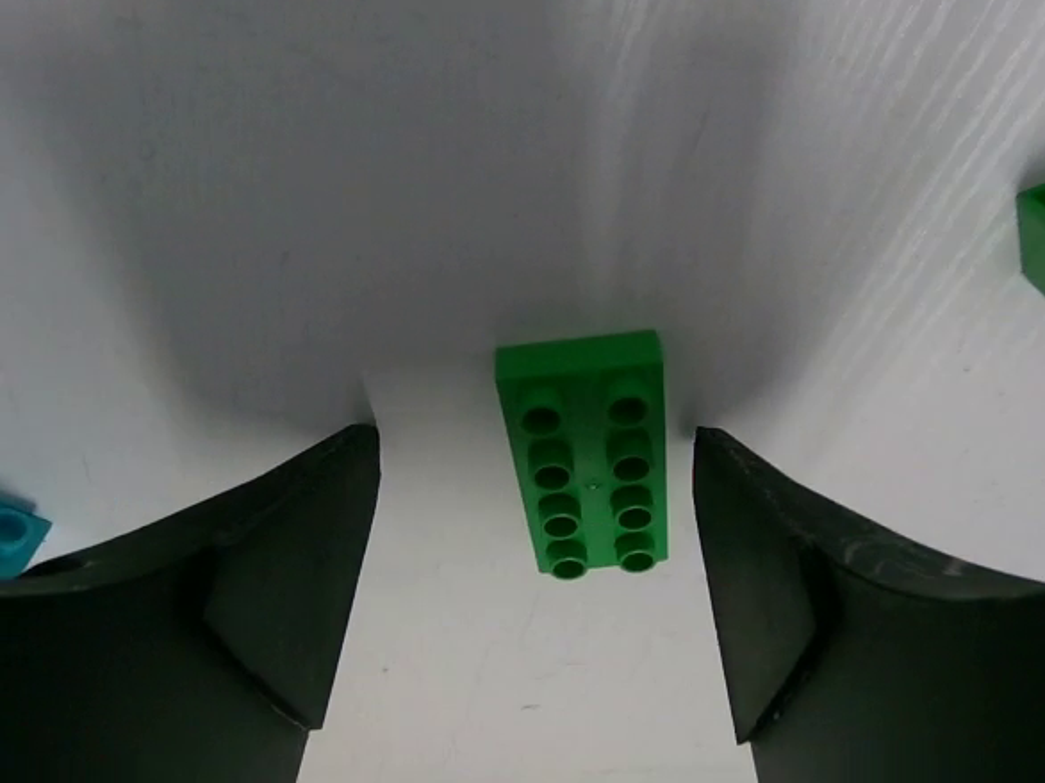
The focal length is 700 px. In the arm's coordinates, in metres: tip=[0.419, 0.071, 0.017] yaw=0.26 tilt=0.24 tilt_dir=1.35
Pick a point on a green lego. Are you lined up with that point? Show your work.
Green lego: pixel (584, 400)
Where the gripper would land: (532, 440)
Gap right in the picture ≈ 0.010 m
Gap up in the picture ≈ 0.017 m
Picture right, in the arm's axes = (cos(yaw), sin(yaw)) = (cos(0.26), sin(0.26)) = (0.966, 0.257)
Picture up, in the arm's axes = (-sin(yaw), cos(yaw)) = (-0.257, 0.966)
Move = gap right × picture right + gap up × picture up = 0.010 × (0.966, 0.257) + 0.017 × (-0.257, 0.966) = (0.005, 0.019) m
Goal = tip + move = (0.419, 0.071) + (0.005, 0.019) = (0.424, 0.090) m
Length of the move = √(0.005² + 0.019²) = 0.01965 m
Lined up (within 0.02 m)? 0.01965 < 0.02, so yes
